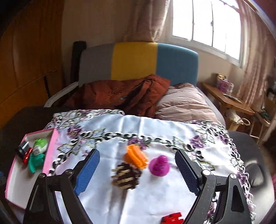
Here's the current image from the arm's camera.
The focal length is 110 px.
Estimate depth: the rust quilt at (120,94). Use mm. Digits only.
623
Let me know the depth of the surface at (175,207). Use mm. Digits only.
164
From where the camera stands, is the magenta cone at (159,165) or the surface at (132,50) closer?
magenta cone at (159,165)
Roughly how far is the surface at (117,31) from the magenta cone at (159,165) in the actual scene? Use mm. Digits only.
1251
